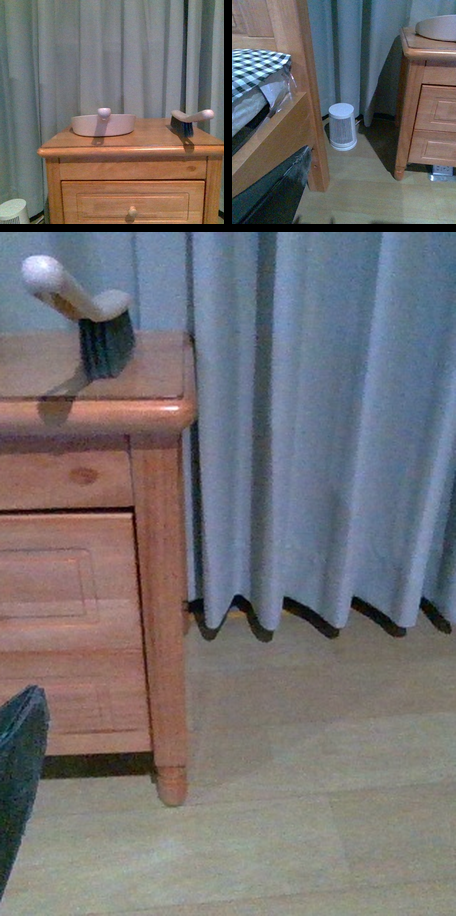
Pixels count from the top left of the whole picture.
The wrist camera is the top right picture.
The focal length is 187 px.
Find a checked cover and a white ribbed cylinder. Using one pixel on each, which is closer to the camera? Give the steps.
Checked cover: pixel (246, 69), depth ≈ 29.4 cm
White ribbed cylinder: pixel (342, 126), depth ≈ 81.8 cm
Compare the depths: 29.4 < 81.8
Closer to the camera: checked cover
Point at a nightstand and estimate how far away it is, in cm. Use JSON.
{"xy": [443, 107], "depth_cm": 49.1}
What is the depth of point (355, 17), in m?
0.705
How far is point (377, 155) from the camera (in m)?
0.838
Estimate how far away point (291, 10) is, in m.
0.352
